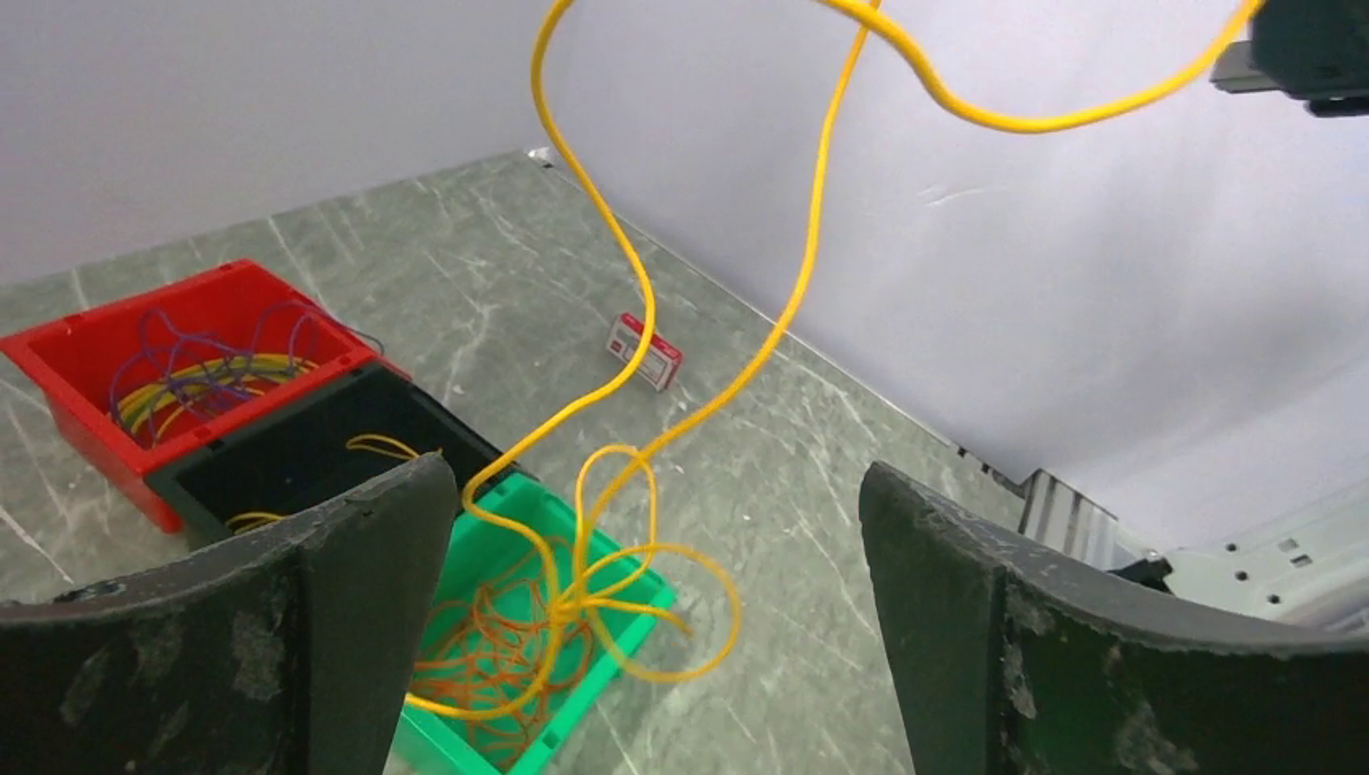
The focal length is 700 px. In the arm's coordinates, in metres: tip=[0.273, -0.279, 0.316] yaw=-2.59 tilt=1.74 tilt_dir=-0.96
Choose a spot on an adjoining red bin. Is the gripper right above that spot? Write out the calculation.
Adjoining red bin: pixel (73, 351)
Going straight down, the gripper lands: below the picture
Gap right in the picture ≈ -0.281 m
Gap up in the picture ≈ 0.204 m
Picture right, in the arm's axes = (cos(yaw), sin(yaw)) = (cos(-2.59), sin(-2.59)) = (-0.852, -0.524)
Picture up, in the arm's axes = (-sin(yaw), cos(yaw)) = (0.524, -0.852)
Move = gap right · picture right + gap up · picture up = -0.281 · (-0.852, -0.524) + 0.204 · (0.524, -0.852) = (0.346, -0.027) m
New position = tip + move = (0.273, -0.279) + (0.346, -0.027) = (0.619, -0.306) m
Length of the move = √(0.346² + (-0.027)²) = 0.347 m
Lined up (within 0.02 m)? 0.347 ≥ 0.02, so no
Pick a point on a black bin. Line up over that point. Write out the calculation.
Black bin: pixel (278, 467)
Going straight down, the gripper lands: below the picture
Gap right in the picture ≈ -0.160 m
Gap up in the picture ≈ 0.176 m
Picture right, in the arm's axes = (cos(yaw), sin(yaw)) = (cos(-2.59), sin(-2.59)) = (-0.852, -0.524)
Picture up, in the arm's axes = (-sin(yaw), cos(yaw)) = (0.524, -0.852)
Move = gap right · picture right + gap up · picture up = -0.160 · (-0.852, -0.524) + 0.176 · (0.524, -0.852) = (0.229, -0.066) m
New position = tip + move = (0.273, -0.279) + (0.229, -0.066) = (0.502, -0.345) m
Length of the move = √(0.229² + (-0.066)²) = 0.238 m
Lined up before the move (within 0.02 m)? 0.238 ≥ 0.02, so no
